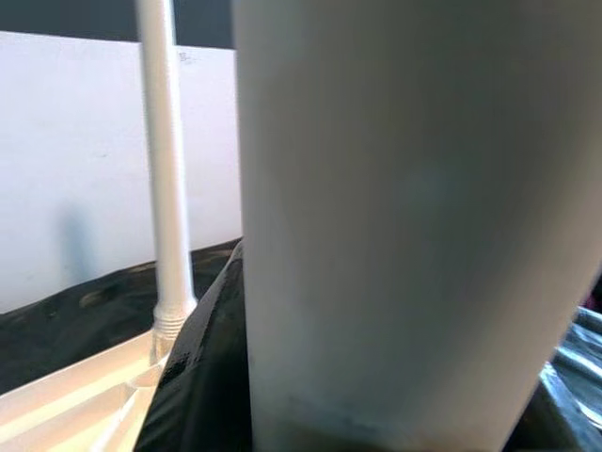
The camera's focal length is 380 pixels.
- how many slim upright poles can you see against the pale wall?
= just one
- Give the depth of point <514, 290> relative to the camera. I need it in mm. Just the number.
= 48
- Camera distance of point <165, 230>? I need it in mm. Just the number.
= 388
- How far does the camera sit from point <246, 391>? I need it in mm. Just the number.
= 64
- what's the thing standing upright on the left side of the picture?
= a thin white pole
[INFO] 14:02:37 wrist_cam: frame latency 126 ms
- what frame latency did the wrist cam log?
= 126 ms
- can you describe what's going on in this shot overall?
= a big, blurry grey surface very close to the camera blocks much of the view. to its left, a slim white pole rises from a cream-colored plastic base, with black sheeting around it and a pale wall behind. there's also some shiny, crinkled dark material at the lower right.
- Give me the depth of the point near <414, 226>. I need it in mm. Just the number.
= 45
